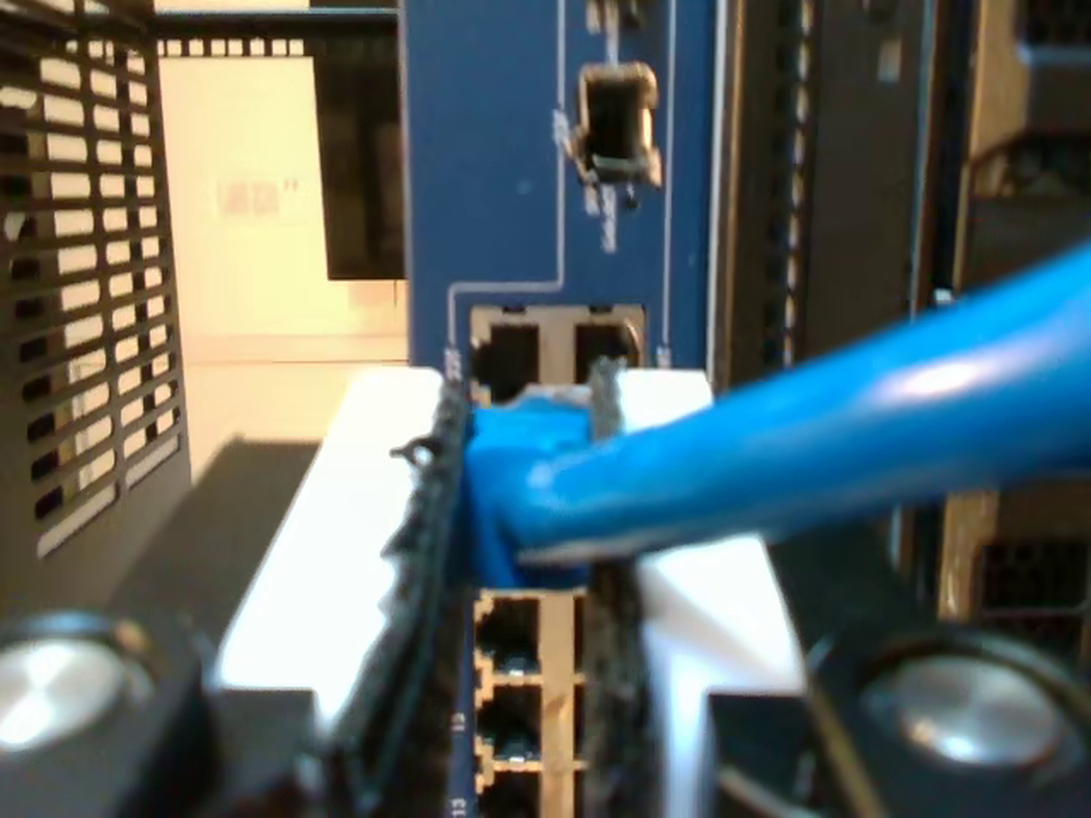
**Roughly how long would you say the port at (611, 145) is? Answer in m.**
0.016 meters.

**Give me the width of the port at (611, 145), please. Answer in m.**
0.011 meters.

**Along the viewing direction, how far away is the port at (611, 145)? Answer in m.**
0.146 meters.

